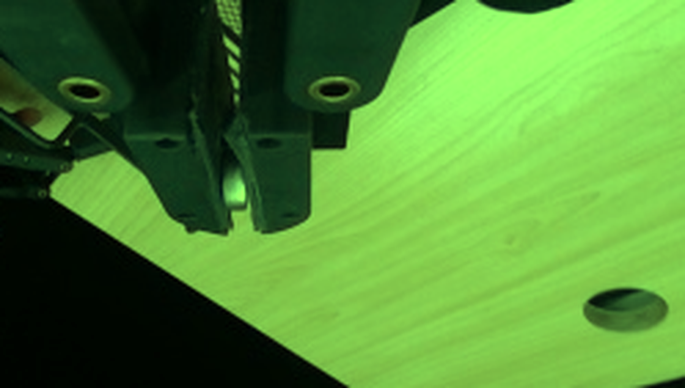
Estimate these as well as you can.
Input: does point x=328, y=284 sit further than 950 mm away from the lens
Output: No
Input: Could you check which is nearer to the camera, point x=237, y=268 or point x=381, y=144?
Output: point x=381, y=144
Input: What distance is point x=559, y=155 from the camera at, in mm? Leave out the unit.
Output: 337
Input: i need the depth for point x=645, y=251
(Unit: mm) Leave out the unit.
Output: 378
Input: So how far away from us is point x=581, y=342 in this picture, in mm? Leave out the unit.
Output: 454
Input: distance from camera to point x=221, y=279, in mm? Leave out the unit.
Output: 477
